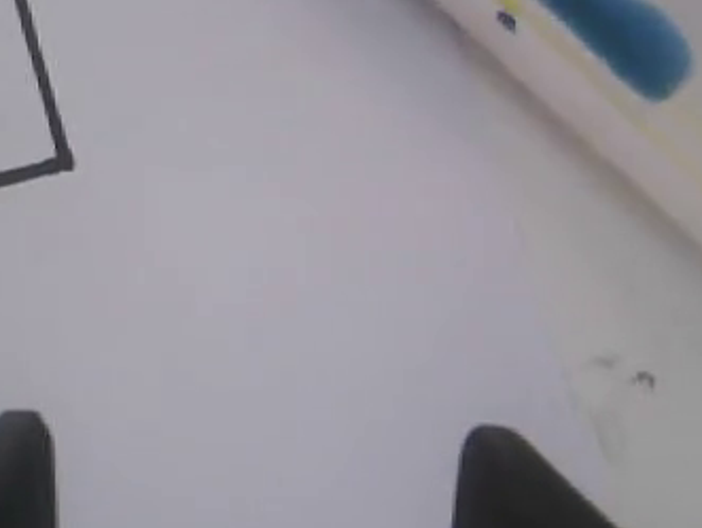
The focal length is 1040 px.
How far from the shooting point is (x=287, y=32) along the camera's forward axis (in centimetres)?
20.4

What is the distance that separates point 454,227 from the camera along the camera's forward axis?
0.20 metres

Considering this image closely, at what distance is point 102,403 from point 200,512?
2.7cm

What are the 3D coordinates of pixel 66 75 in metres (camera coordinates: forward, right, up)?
(0.198, -0.055, 0.036)

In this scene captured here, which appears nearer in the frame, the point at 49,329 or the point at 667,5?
the point at 49,329

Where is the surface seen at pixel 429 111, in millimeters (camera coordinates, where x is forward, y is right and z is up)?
(204, 15, 30)

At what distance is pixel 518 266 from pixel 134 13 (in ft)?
0.29

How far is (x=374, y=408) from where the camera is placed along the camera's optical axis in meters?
0.19

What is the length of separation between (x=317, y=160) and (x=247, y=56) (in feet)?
0.08

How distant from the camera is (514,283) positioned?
201mm

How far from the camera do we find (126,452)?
18.8cm

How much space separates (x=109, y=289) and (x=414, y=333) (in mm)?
58

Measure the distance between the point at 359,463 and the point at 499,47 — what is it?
0.267 feet

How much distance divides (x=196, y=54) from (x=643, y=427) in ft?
0.36

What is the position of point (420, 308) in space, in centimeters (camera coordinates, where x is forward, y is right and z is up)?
(19.8, 1.3, -0.8)

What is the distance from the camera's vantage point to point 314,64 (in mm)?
204

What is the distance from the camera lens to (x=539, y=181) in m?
0.20

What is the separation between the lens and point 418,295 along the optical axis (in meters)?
0.20

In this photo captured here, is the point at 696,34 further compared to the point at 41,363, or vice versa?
the point at 696,34

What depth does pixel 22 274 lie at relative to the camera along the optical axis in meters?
0.19
